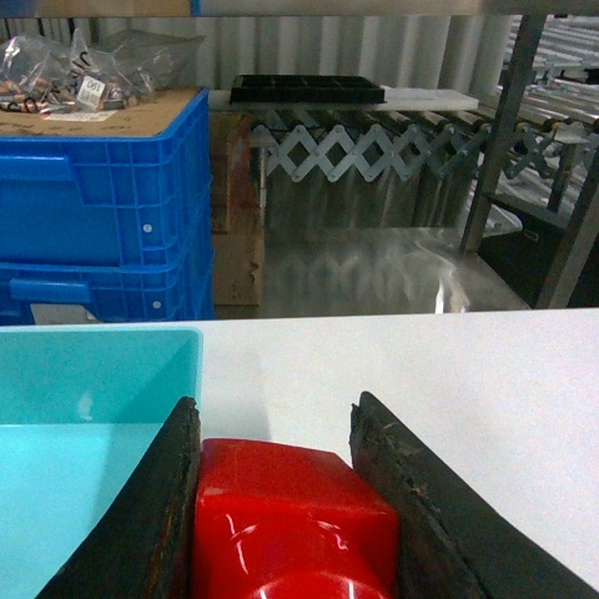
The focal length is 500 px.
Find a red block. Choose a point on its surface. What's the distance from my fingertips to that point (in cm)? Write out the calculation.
Where the fingertips would meet: pixel (271, 425), depth ≈ 10.1 cm
Red block: pixel (290, 525), depth ≈ 7.6 cm
Ahead = object depth - fingertip depth = 7.6 - 10.1 = -2.5 cm
Right of the fingertips ≈ 0.1 cm
Down from the fingertips ≈ 0.9 cm
Distance = √(ahead² + right² + down²) = √((-2.5)² + 0.1² + 0.9²) = 2.7 cm
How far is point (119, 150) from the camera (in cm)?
55.8
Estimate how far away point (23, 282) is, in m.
0.64
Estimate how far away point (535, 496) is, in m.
0.41
